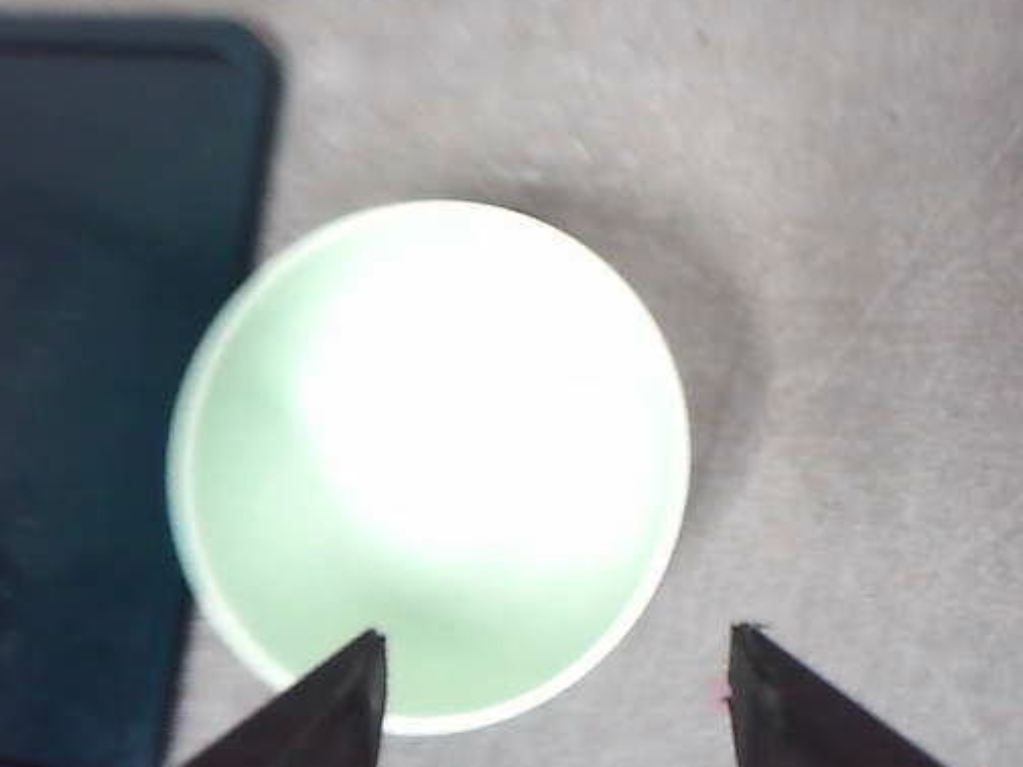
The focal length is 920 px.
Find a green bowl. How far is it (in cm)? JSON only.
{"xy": [429, 431], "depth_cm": 29.5}
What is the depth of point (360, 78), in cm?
30.9
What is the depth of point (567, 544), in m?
0.270
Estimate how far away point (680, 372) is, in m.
0.282
